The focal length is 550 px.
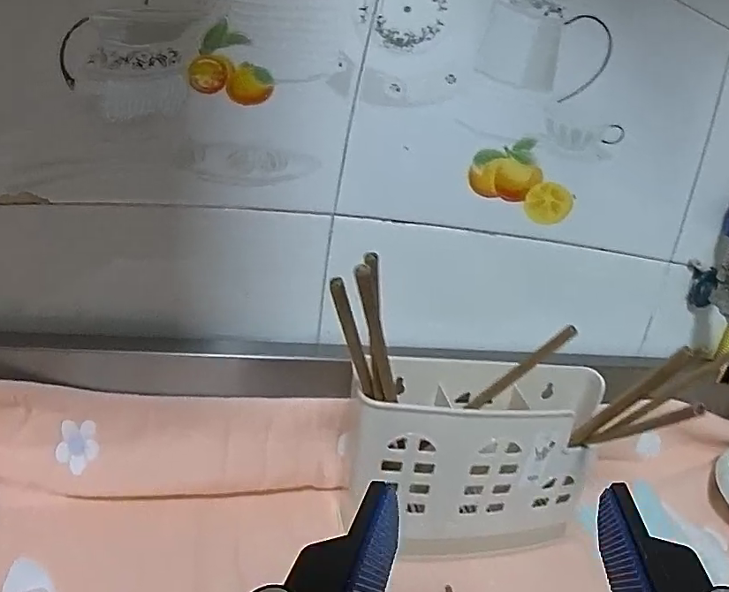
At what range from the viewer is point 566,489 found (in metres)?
0.39

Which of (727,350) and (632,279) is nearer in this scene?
(632,279)

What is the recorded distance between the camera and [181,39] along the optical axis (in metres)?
0.35

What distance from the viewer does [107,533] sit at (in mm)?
366

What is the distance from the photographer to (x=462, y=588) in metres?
0.36

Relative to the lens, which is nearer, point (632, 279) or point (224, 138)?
point (224, 138)

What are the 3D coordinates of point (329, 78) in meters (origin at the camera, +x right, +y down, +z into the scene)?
(-0.032, -0.158, 0.378)

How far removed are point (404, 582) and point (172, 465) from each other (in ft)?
0.67

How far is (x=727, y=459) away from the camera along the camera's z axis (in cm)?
49.3

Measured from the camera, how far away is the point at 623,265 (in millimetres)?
476

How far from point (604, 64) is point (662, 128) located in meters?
0.09

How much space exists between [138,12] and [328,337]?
0.30 m

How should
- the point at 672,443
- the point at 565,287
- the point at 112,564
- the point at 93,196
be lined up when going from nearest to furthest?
the point at 112,564
the point at 93,196
the point at 565,287
the point at 672,443

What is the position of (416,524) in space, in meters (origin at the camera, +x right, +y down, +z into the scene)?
(0.033, 0.166, 0.373)

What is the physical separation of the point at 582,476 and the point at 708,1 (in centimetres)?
44.9

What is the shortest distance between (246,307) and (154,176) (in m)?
0.13

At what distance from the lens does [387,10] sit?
36.4cm

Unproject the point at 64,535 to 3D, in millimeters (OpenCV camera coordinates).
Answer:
(-249, 172, 354)

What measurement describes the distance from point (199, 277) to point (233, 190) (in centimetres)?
7.3

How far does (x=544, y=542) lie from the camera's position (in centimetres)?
40.7

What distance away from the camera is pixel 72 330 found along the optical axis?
41.5 cm

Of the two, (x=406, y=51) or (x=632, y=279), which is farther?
(x=632, y=279)

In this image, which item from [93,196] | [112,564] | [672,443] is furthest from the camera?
[672,443]
